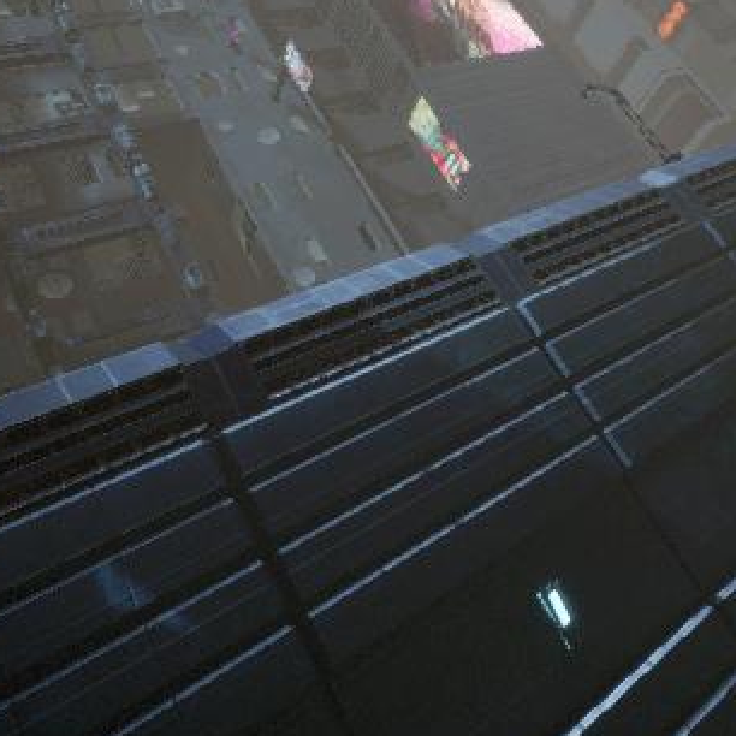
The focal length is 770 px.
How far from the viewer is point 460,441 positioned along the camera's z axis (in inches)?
515

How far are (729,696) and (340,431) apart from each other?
7.19 meters

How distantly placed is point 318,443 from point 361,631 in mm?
2681

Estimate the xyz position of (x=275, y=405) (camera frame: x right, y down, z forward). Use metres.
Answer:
(-1.39, 0.48, 12.92)

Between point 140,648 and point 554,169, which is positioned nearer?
point 140,648

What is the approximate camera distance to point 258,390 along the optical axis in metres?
13.0

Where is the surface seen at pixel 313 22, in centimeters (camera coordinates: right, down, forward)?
(-278, -1772, 3760)

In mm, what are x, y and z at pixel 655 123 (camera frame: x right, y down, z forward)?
(22578, -19040, 55696)

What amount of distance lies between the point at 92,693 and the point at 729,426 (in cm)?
1142

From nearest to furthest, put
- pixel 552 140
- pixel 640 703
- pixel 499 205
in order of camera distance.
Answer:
pixel 640 703
pixel 499 205
pixel 552 140

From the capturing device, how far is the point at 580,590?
12648mm

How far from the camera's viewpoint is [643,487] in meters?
13.7

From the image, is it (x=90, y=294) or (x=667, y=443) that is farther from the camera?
(x=90, y=294)

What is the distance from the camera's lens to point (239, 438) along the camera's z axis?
12.1 m

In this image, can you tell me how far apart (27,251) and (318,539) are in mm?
16764

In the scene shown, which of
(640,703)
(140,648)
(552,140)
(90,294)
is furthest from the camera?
(552,140)

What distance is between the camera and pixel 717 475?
14239mm

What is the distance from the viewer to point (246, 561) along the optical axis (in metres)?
11.6

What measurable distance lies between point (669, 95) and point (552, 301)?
47.4m

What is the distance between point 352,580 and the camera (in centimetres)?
1187

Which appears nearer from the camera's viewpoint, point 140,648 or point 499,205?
point 140,648

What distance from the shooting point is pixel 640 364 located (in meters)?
14.6

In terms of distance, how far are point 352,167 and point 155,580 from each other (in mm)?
23484
